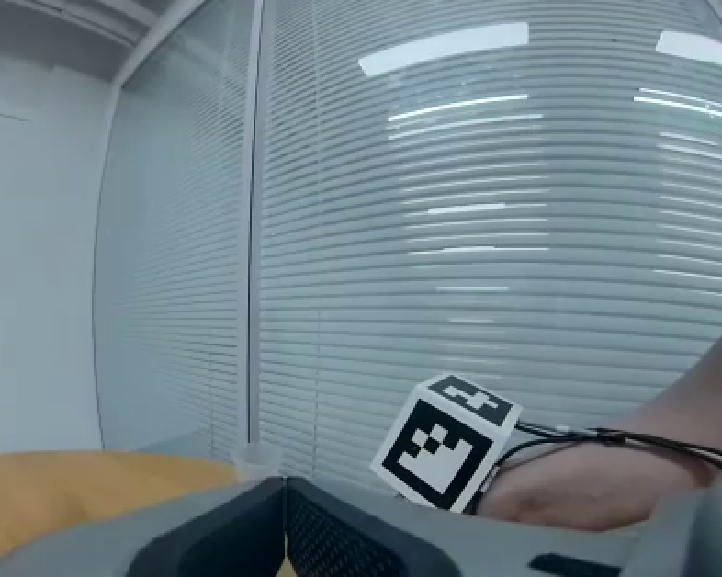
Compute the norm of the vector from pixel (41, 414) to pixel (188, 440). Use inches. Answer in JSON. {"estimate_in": 42.2}
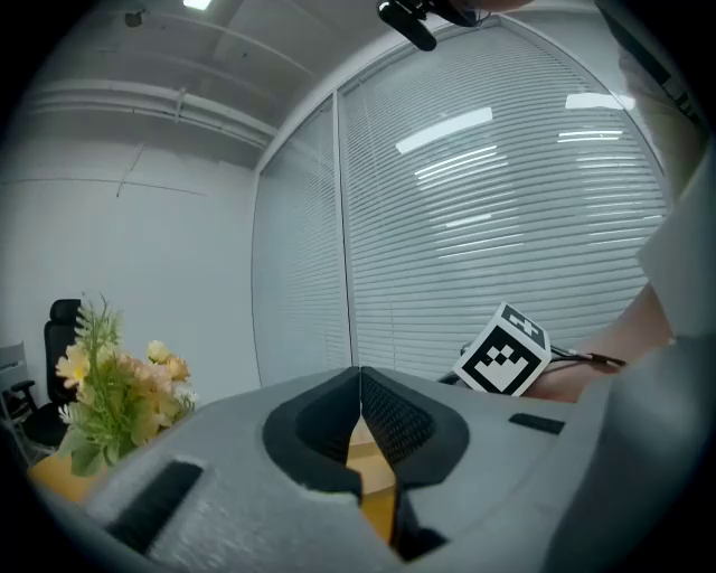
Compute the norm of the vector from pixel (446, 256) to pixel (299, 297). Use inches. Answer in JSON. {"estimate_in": 27.2}
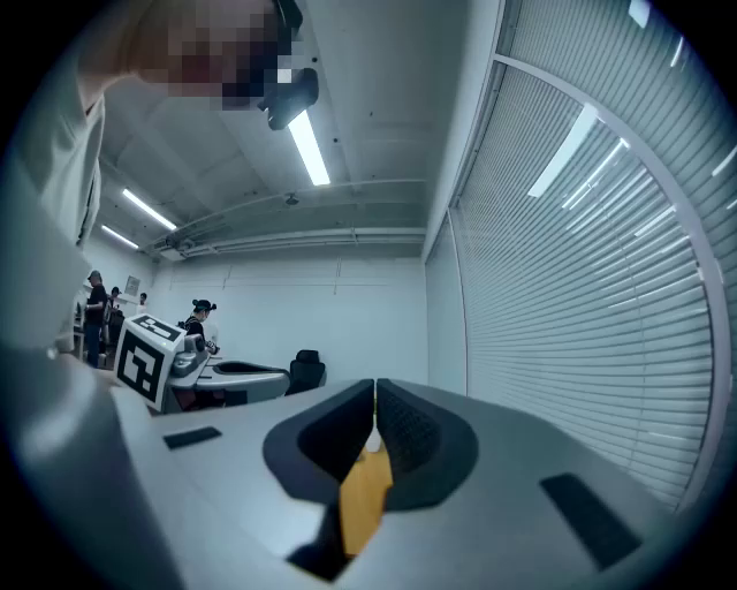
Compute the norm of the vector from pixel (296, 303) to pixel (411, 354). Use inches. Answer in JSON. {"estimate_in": 76.5}
